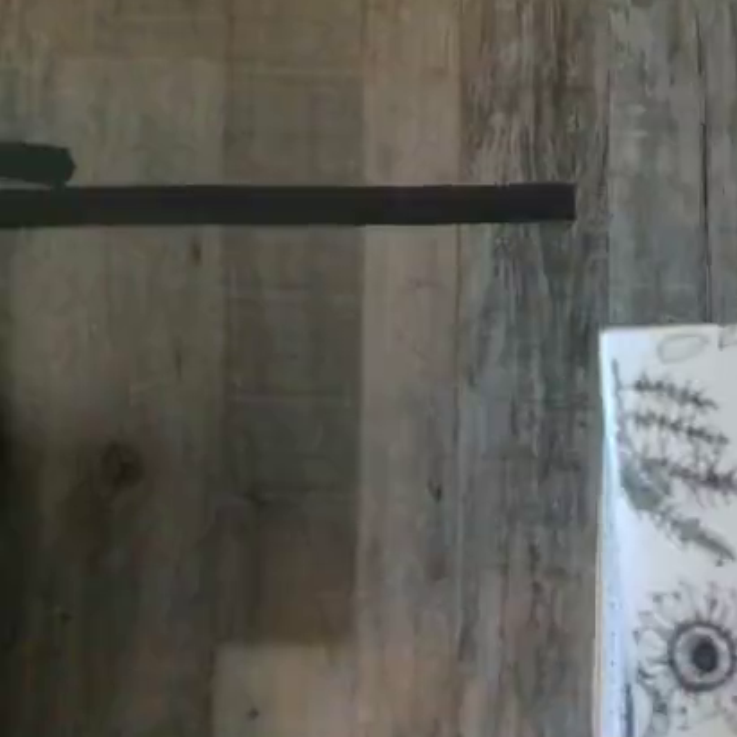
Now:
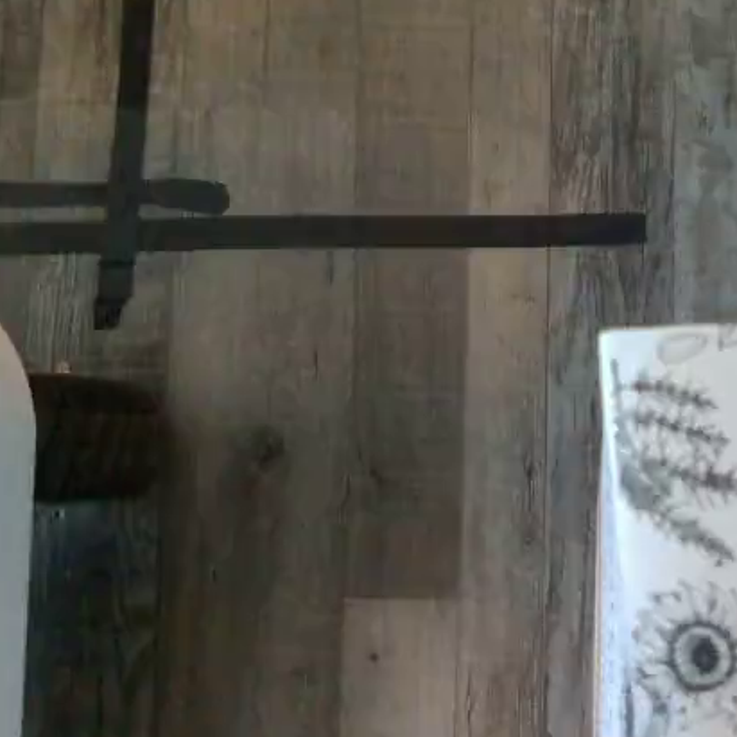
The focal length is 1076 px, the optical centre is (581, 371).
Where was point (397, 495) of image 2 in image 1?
[278, 523]
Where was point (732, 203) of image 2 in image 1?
[678, 174]
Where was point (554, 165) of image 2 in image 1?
[466, 127]
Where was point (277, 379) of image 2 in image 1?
[133, 384]
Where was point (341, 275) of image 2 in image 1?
[209, 258]
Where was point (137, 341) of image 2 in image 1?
out of view
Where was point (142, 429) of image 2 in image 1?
out of view
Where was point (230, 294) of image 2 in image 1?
[76, 283]
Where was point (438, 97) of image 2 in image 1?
[326, 45]
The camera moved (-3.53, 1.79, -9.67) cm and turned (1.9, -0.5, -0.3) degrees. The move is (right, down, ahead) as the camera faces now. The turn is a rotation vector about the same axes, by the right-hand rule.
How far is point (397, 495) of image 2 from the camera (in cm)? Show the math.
In image 1: (278, 523)
Lens distortion: small
Without the rotation = (278, 523) rotated by (-1.9, 0.5, 0.3) degrees = (286, 558)
Disparity in x = 286 - 397 = -111 px
Pixels from centre = 286 - 581 = -295 px
Depth = (focal length × move right - pixels from centre × move ahead) / disparity = (1076 × (-3.53) - (-295) × (-9.67)) / (-111) = (-3798.28 - 2852.65) / (-111) = -6650.93 / (-111) = 59.9 cm
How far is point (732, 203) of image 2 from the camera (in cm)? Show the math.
In image 1: (678, 174)
Lens distortion: small
Without the rotation = (678, 174) rotated by (-1.9, 0.5, 0.3) degrees = (688, 211)
Disparity in x = 688 - 732 = -44 px
Pixels from centre = 688 - 581 = 107 px
Depth = (focal length × move right - pixels from centre × move ahead) / disparity = (1076 × (-3.53) - 107 × (-9.67)) / (-44) = (-3798.28 - (-1034.69)) / (-44) = -2763.59 / (-44) = 62.8 cm
